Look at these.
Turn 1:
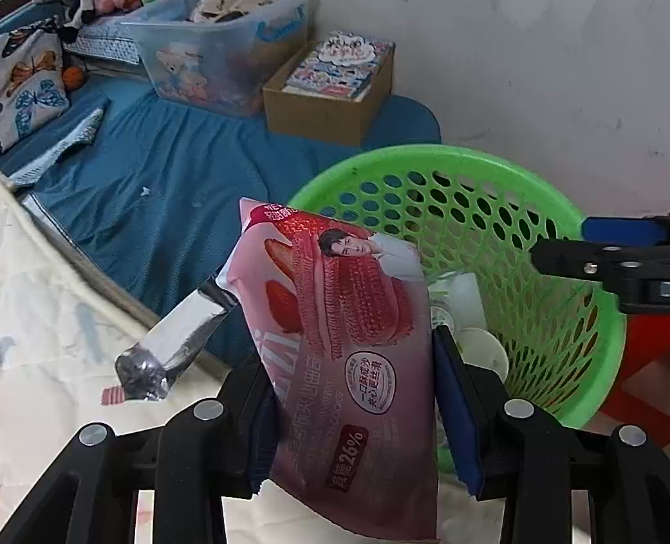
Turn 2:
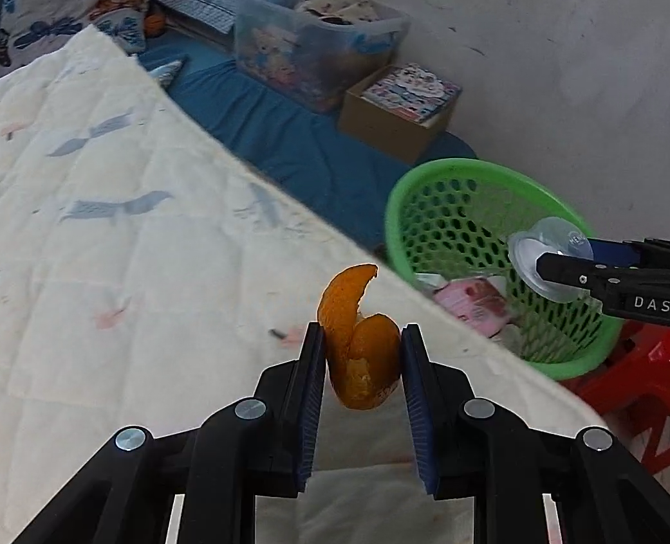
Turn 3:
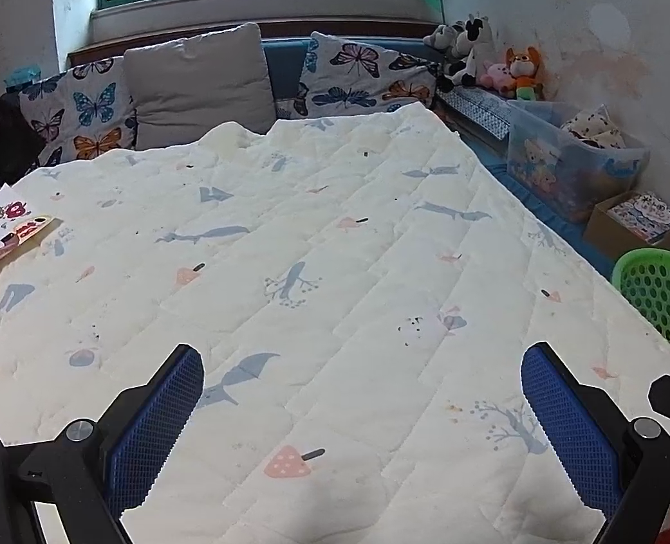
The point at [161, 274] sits 35.8 centimetres from the camera.
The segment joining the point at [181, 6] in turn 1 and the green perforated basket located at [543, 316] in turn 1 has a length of 108.7 centimetres.
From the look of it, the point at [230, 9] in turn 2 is 99.1 centimetres from the camera.
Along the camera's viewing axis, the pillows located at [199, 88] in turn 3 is 139.0 centimetres out.
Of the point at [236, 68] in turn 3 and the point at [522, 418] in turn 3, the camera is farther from the point at [236, 68] in turn 3.
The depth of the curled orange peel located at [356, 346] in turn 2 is 11.5 centimetres.
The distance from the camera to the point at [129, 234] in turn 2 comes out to 24.4 centimetres.
